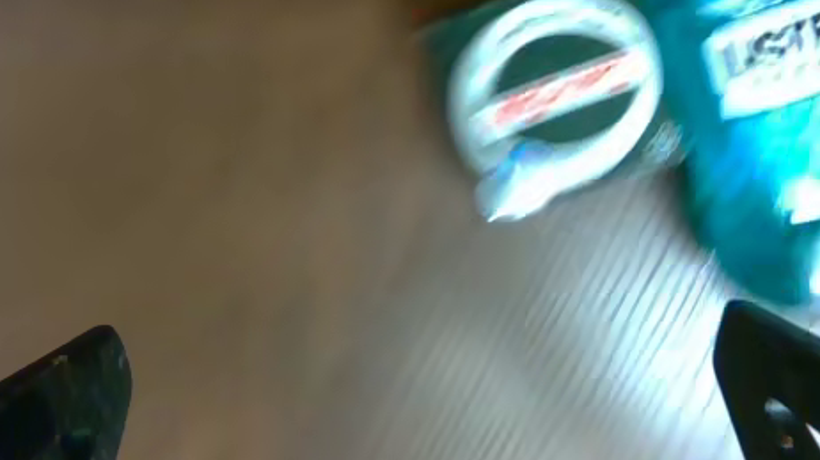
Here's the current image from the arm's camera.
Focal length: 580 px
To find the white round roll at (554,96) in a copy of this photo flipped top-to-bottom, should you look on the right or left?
Right.
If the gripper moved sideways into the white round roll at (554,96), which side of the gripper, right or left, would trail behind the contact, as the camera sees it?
Left.
